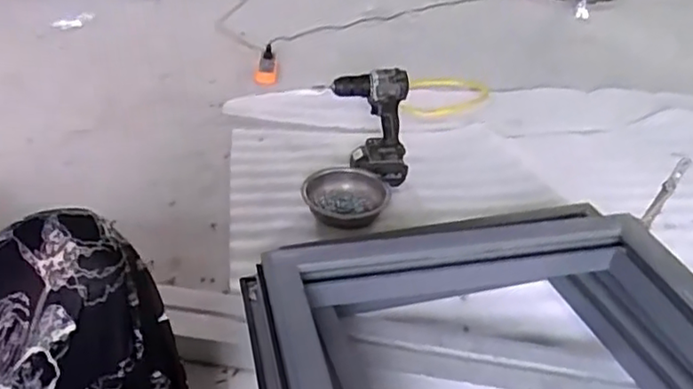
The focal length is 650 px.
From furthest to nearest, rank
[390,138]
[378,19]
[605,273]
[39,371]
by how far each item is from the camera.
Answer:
[378,19]
[390,138]
[605,273]
[39,371]

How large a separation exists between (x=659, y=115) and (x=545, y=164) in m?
0.377

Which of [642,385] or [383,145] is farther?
[383,145]

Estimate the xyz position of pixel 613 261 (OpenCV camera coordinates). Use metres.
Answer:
(0.377, 0.095, 0.916)

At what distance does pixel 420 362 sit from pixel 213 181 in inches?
30.41

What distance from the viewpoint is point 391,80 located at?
1303mm

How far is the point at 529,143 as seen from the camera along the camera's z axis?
1687mm

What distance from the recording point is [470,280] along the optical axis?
2.877ft

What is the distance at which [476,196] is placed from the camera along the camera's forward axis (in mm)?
1459

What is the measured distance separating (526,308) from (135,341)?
797mm

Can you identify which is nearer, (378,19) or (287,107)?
(287,107)

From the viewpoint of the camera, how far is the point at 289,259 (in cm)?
80.0

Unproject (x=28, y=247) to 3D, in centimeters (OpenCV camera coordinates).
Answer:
(-21.0, 3.5, 42.9)

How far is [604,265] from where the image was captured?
921 mm

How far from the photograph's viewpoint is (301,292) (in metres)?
0.754

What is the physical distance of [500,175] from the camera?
4.833 ft

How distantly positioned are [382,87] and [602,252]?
577 mm

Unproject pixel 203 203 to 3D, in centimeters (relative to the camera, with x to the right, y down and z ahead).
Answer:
(-30.0, 1.9, 135.3)

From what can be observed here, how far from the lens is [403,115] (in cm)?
169.5

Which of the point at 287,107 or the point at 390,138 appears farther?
the point at 287,107

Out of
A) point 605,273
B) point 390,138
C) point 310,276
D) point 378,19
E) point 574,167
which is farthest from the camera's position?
point 378,19

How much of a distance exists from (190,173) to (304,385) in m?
1.007

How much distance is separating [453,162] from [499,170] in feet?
0.355
